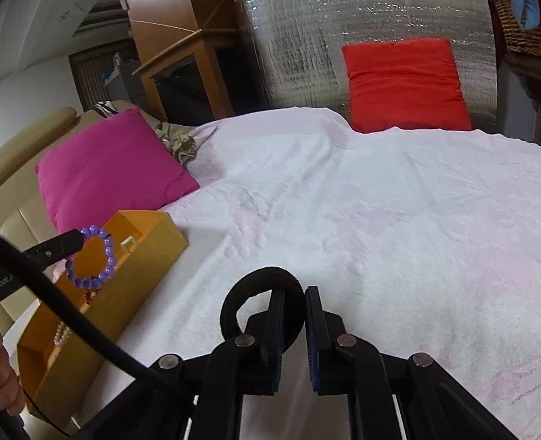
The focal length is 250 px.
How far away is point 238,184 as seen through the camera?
501 mm

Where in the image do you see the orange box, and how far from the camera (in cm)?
(126, 267), 26.9 cm

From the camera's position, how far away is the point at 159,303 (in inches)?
10.95

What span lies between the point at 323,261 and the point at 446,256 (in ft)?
0.435

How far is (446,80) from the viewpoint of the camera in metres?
0.541

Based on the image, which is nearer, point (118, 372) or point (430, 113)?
point (118, 372)

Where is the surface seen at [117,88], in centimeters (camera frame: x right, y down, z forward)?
(-273.5, -231.5, 327.0)

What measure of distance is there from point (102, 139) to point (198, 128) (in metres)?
0.344

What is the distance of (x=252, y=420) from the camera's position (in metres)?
0.144

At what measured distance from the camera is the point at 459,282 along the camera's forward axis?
0.174 m

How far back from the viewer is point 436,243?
21.9cm

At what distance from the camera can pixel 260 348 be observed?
76mm

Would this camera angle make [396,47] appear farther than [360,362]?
Yes

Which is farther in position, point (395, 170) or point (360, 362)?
point (395, 170)

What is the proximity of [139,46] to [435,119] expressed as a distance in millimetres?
1227

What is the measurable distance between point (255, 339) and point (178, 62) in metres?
1.065

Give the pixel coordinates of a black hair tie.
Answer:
(246,287)

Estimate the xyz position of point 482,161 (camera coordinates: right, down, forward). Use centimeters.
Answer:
(38.9, -11.4, 32.2)

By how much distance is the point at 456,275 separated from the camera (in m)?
0.181

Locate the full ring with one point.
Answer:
[90, 259]
